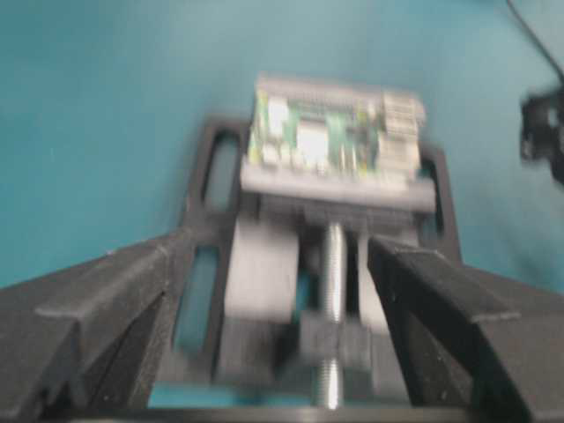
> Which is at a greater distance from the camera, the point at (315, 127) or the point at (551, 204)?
the point at (551, 204)
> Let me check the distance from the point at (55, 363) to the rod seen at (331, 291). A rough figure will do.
19 centimeters
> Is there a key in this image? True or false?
false
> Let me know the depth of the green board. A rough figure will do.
32 centimeters
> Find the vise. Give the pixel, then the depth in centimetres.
(221, 176), 37 centimeters
